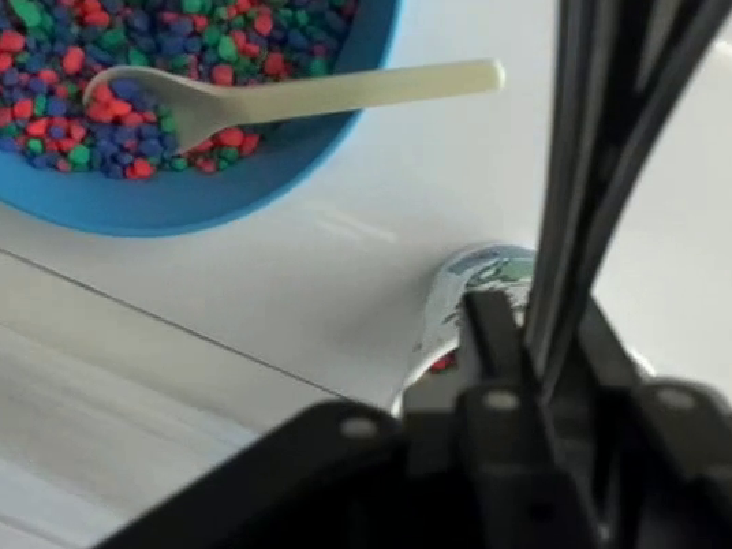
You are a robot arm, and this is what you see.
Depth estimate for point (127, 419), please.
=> Point (127, 419) sits about 38.8 centimetres away.
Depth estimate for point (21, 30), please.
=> Around 34.0 centimetres.
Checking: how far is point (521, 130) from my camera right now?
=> About 37.9 centimetres.
